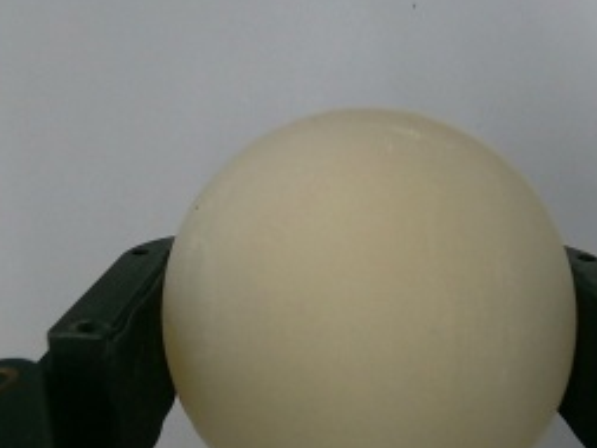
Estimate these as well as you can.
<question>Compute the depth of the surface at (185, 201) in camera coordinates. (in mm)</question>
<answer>around 149mm</answer>
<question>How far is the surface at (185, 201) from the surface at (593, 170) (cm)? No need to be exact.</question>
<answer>around 11cm</answer>
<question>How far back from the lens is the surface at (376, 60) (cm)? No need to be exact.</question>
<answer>around 15cm</answer>
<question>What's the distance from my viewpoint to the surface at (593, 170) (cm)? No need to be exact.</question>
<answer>around 14cm</answer>
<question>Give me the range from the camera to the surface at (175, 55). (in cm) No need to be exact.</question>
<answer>around 16cm</answer>
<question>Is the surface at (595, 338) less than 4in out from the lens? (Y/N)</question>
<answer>Y</answer>
